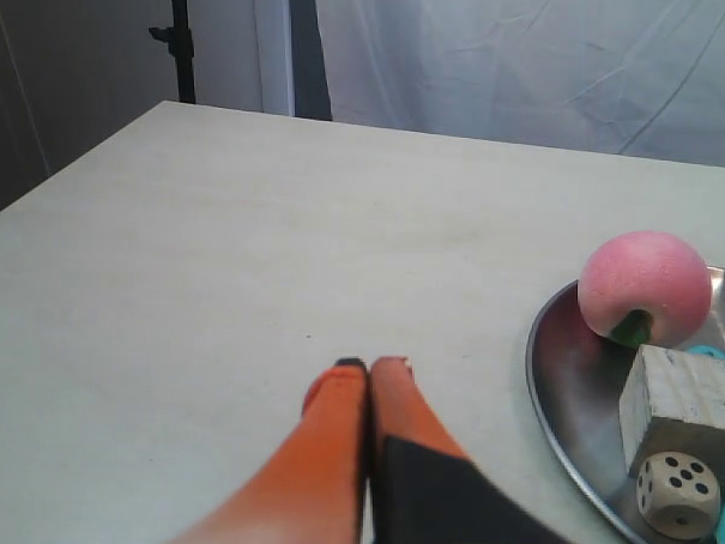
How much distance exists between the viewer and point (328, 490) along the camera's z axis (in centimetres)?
7.3

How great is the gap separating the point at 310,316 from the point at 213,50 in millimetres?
575

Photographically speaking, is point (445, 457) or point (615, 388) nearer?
point (445, 457)

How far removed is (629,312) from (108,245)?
0.390 meters

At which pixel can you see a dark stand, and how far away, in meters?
(181, 42), 0.748 meters

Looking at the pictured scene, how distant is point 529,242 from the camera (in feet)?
1.647

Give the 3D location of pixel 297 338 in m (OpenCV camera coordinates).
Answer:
(-0.043, 0.044, 0.397)

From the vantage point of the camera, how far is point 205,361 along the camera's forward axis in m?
0.378

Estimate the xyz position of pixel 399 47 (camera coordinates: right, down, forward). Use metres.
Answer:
(0.050, -0.300, 0.775)

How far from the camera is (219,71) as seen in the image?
2.798ft

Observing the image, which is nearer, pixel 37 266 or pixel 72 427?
pixel 72 427

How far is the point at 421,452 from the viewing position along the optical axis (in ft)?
0.271

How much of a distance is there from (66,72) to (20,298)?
729mm

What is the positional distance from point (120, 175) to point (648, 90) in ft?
2.029

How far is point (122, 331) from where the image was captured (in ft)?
1.308

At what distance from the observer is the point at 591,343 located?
0.389 meters

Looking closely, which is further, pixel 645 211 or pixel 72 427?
pixel 645 211

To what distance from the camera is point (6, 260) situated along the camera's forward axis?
460 mm
